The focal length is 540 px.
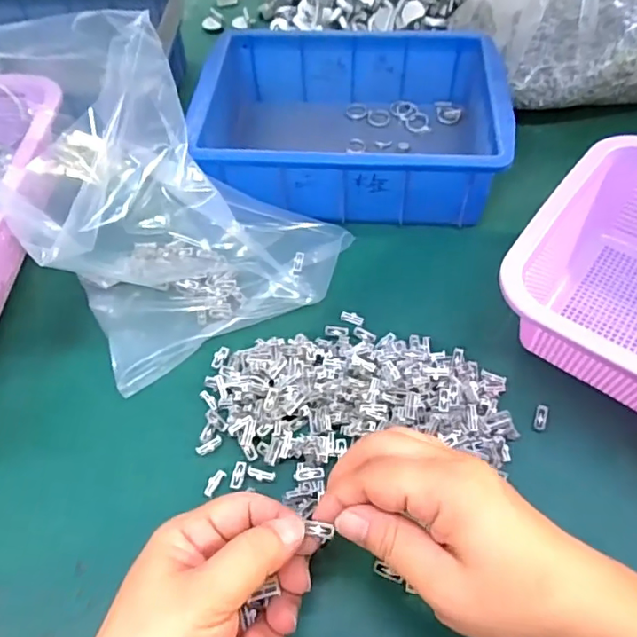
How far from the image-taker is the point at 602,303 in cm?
39.3

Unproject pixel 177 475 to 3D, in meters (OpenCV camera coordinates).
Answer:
(-0.085, 0.096, 0.330)

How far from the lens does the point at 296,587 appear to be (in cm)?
25.1

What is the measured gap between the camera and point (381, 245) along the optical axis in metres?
0.431

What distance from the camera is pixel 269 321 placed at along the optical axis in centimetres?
39.0

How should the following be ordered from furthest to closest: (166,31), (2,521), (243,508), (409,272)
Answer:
(166,31)
(409,272)
(2,521)
(243,508)

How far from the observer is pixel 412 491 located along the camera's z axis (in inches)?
8.85

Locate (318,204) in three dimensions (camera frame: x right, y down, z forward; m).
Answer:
(0.000, -0.091, 0.432)

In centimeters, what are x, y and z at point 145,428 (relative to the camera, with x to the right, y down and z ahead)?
(-11.1, 7.1, 35.1)

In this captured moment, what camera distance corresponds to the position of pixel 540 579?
0.688 ft

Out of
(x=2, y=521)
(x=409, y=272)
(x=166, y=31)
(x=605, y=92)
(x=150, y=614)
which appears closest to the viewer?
(x=150, y=614)

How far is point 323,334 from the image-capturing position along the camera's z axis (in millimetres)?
382

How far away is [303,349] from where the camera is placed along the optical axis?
362mm

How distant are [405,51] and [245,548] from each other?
439mm

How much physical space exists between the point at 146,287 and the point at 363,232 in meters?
0.174

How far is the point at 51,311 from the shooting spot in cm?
39.9

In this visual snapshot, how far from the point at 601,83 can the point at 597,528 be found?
0.369 m

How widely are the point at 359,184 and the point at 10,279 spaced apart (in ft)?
0.893

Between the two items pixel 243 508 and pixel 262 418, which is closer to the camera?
pixel 243 508

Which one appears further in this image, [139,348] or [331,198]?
[331,198]

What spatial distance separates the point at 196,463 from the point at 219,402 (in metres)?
0.041

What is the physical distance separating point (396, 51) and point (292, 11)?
0.181 metres

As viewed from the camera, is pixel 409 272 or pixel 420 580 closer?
pixel 420 580
